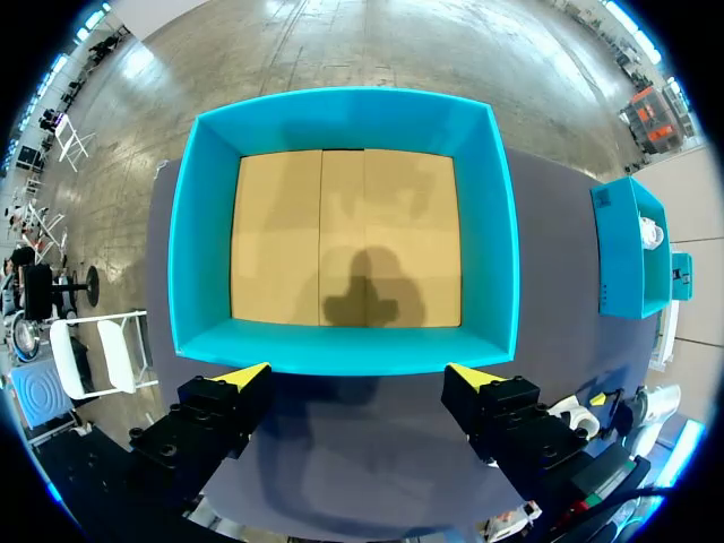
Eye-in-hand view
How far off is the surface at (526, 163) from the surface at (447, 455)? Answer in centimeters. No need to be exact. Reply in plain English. The distance separating the surface at (447, 455) and the surface at (526, 163) is roughly 59 cm.
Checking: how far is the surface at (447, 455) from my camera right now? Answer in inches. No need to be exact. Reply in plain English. The distance between the lens and the surface at (447, 455) is 14 in.
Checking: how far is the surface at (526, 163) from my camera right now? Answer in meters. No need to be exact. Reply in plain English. From where the picture was taken, the surface at (526, 163) is about 0.35 m away.
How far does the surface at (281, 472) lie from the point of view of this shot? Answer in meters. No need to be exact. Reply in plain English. The surface at (281, 472) lies at roughly 0.34 m from the camera.
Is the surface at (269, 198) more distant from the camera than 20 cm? yes
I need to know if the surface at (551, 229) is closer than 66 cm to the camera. yes
